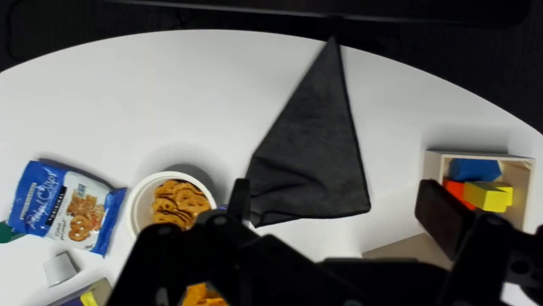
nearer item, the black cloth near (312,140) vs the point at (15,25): The black cloth near (312,140)
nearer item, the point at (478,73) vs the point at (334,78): The point at (334,78)
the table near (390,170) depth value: 52.7 centimetres
